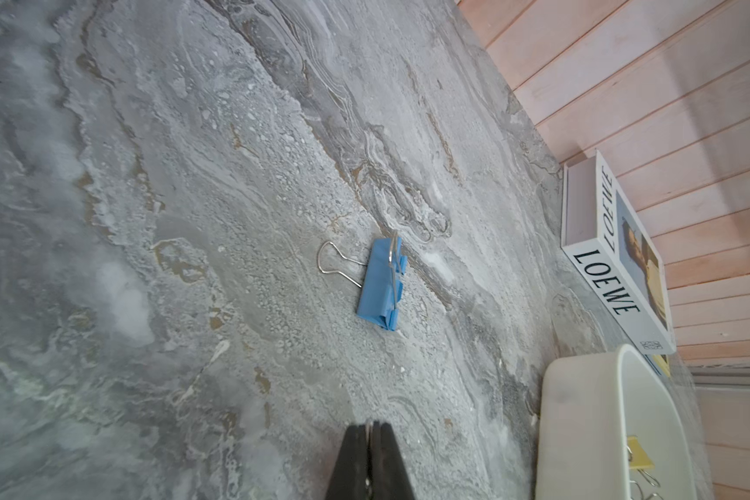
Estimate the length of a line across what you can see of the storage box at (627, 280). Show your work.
Actual span ≈ 30.0 cm
Opposite edges: (564, 169), (669, 353)
Span in pixels = √((669 - 564)² + (353 - 169)²) = 212 px
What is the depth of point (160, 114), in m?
0.139
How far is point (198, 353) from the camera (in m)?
0.126
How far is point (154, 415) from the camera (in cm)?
11.3
